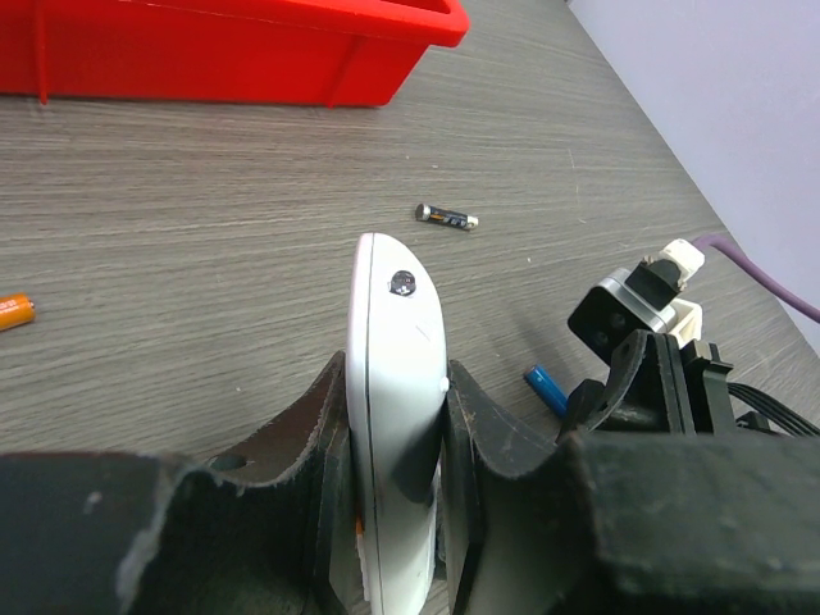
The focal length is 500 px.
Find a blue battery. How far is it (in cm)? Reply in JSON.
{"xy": [543, 388], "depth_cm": 28.1}
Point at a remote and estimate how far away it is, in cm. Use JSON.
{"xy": [391, 301], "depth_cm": 9.4}
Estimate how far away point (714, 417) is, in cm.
18.4
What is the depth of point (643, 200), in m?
0.494
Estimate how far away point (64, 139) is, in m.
0.215
